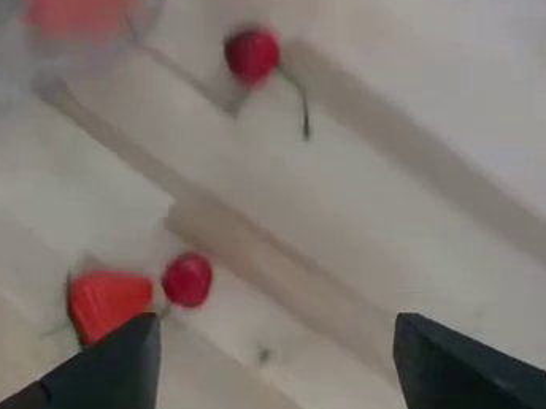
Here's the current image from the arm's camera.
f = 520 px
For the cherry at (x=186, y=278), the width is 2.1 centimeters.
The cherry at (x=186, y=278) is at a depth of 22.0 centimeters.
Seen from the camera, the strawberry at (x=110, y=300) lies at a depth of 21.9 centimeters.
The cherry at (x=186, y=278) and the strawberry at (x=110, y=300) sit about 3.3 centimeters from each other.
